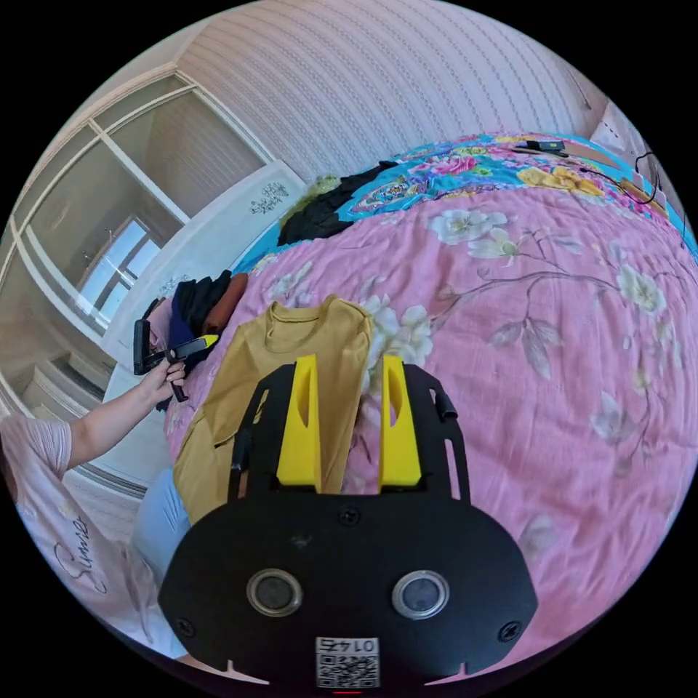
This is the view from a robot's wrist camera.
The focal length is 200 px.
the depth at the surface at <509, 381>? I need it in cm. 13.4 centimeters
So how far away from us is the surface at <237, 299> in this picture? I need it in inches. 24.9 inches
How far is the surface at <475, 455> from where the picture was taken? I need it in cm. 12.5 centimeters
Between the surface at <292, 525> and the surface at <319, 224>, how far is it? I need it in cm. 81.9 centimeters
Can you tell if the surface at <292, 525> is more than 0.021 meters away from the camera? Yep
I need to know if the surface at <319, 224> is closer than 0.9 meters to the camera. Yep
